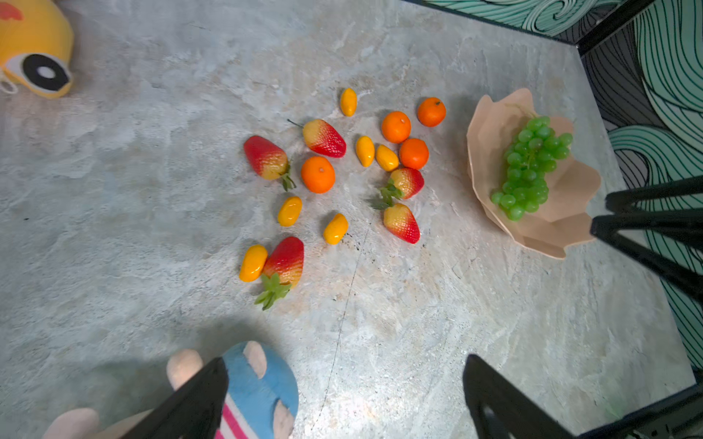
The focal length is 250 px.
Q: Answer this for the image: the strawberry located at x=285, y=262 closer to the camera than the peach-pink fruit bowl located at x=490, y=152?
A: yes
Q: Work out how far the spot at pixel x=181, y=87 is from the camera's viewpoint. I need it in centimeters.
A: 30.5
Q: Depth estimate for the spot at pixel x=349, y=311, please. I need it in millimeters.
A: 301
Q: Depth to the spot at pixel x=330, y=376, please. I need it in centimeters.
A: 27.8
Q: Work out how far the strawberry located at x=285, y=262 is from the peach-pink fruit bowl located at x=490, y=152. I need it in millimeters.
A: 375
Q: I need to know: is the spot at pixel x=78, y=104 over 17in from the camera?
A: no
